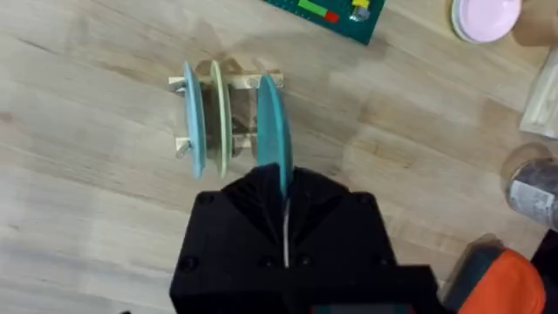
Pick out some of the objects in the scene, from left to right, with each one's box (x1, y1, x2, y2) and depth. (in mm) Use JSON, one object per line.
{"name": "light blue plate", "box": [184, 63, 207, 179], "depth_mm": 261}
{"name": "light green plate", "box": [211, 61, 233, 177], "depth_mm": 267}
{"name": "orange and gray object", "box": [444, 246, 546, 314], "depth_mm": 453}

